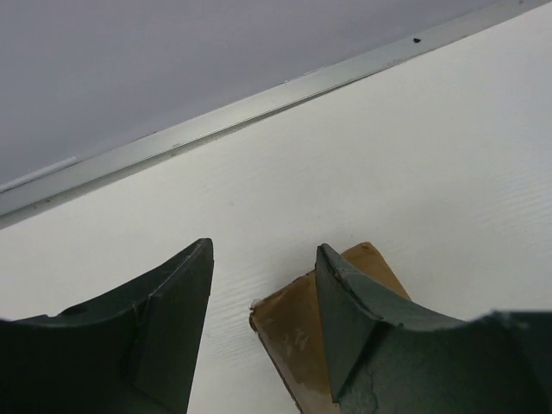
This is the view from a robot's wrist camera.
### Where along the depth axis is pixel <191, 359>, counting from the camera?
It's 11.4cm away.

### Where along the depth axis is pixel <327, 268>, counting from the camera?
It's 11.4cm away.

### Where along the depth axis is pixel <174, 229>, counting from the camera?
It's 25.9cm away.

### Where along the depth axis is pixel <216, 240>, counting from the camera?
It's 25.2cm away.

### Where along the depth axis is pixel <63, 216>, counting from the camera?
It's 27.6cm away.

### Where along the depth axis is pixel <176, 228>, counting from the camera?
It's 25.8cm away.

